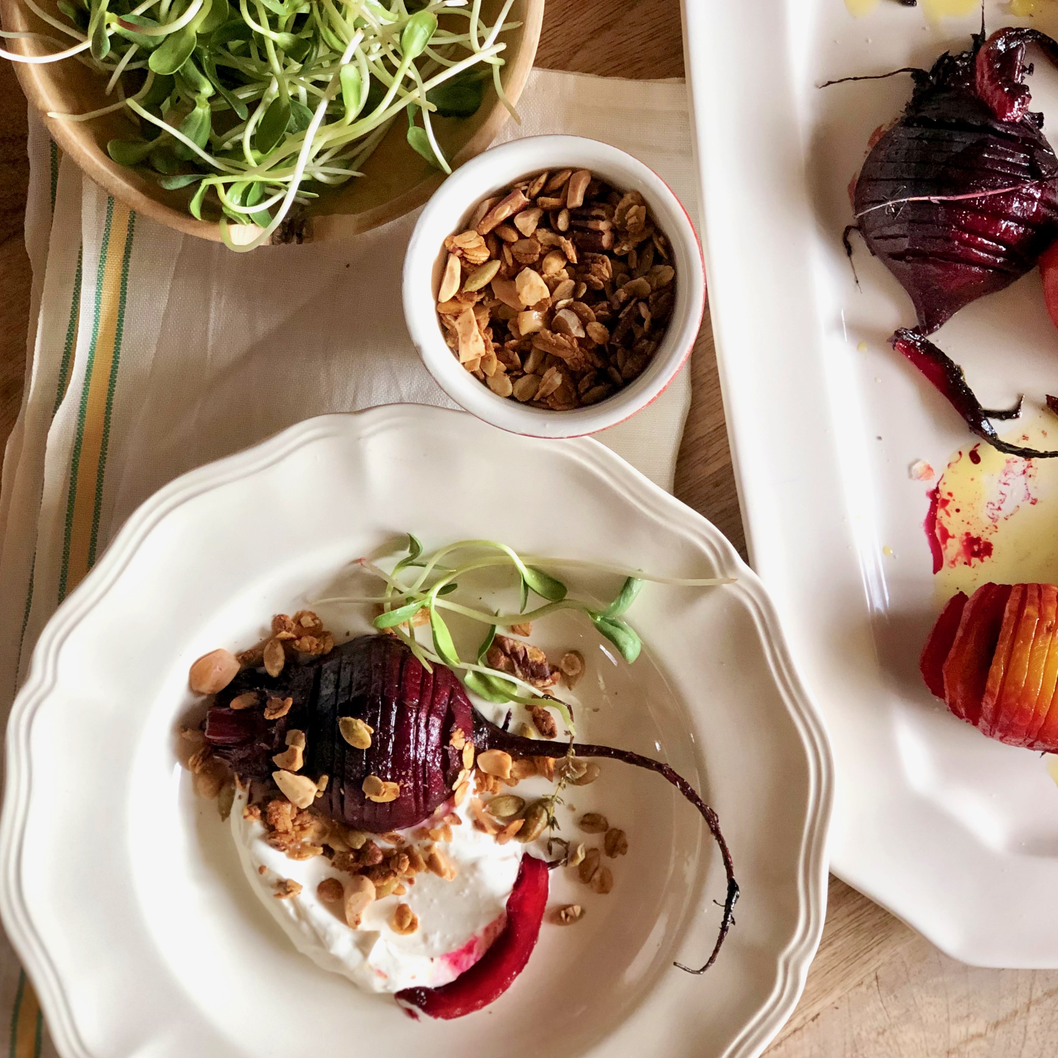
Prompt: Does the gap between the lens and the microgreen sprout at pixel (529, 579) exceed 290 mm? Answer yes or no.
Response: yes

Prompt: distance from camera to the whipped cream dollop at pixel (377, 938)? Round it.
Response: approximately 41 cm

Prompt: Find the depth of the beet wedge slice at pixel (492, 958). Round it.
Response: approximately 42 cm

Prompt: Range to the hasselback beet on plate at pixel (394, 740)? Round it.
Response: approximately 40 cm

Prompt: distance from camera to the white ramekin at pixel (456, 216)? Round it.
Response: approximately 39 cm

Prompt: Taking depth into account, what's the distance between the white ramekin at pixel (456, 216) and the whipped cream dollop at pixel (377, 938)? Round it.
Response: approximately 21 cm

